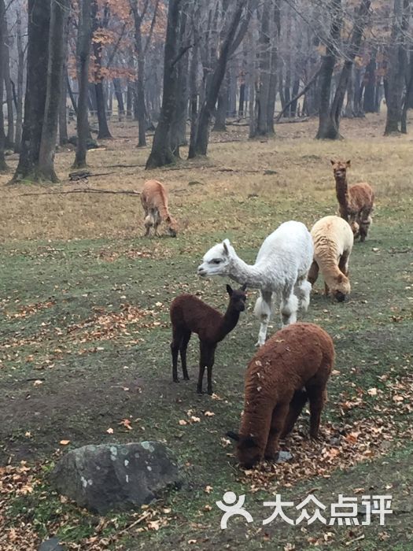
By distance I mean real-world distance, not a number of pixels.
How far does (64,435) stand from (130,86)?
56910mm

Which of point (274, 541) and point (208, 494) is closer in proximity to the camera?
point (274, 541)

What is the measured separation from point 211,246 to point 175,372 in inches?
289

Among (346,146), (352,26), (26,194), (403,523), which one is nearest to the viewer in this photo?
(403,523)

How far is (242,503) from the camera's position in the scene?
4969 mm

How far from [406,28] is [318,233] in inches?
1058

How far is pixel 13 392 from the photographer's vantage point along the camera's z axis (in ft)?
23.4

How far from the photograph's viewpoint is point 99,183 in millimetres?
22469

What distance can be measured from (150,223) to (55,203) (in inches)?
176

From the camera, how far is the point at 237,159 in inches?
1126

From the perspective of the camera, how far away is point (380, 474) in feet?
17.2

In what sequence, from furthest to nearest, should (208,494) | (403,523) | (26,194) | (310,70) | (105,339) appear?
(310,70), (26,194), (105,339), (208,494), (403,523)

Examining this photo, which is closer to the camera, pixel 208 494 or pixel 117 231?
pixel 208 494

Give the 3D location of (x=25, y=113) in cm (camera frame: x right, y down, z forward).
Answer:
(-587, -524, 2205)

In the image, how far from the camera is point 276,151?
3069cm

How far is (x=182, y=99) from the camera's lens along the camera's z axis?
33312mm

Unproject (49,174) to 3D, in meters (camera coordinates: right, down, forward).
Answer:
(-5.16, -3.33, 22.39)

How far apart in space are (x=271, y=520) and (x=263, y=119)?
3637cm

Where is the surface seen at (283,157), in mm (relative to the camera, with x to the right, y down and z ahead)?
(3243, -4980, 28594)

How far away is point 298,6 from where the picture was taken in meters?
21.4

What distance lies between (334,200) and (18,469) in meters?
14.4

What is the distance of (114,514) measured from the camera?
5.07 meters

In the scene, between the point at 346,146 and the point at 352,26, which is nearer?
the point at 352,26
